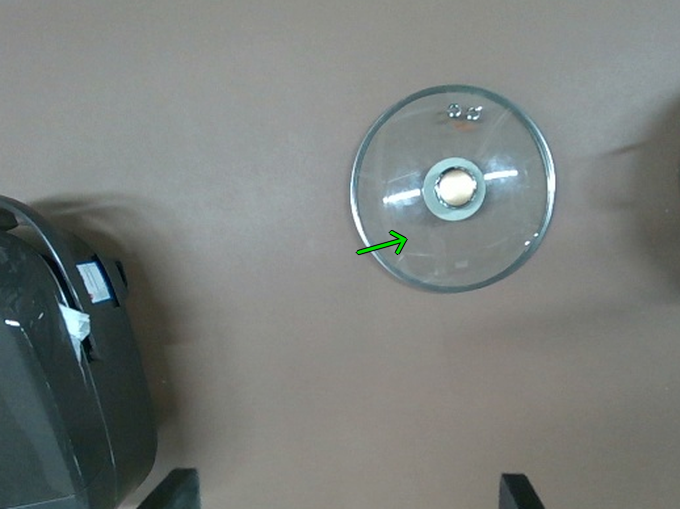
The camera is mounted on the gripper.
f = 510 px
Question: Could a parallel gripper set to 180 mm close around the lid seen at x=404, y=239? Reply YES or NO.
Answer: NO.

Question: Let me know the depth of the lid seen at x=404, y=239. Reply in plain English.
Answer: Its depth is about 617 mm.

